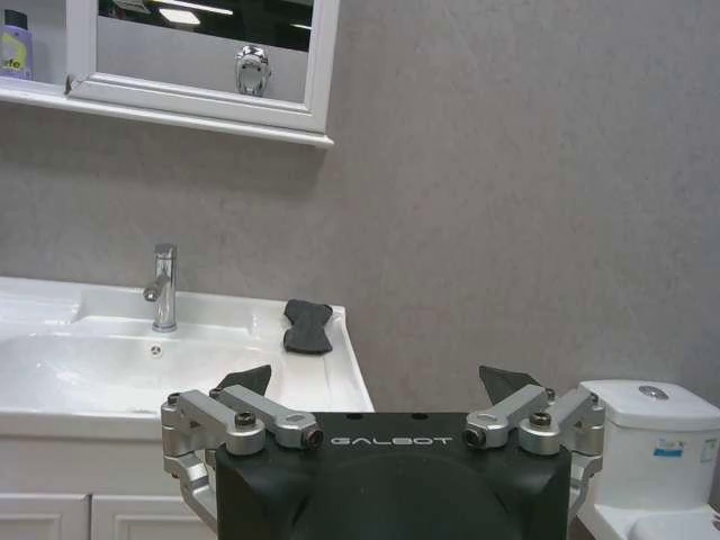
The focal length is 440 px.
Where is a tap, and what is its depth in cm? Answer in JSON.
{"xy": [161, 291], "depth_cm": 92.4}
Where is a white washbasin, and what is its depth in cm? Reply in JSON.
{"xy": [88, 371], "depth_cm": 87.8}
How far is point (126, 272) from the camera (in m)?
0.996
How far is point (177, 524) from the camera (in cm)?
64.4
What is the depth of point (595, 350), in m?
1.217
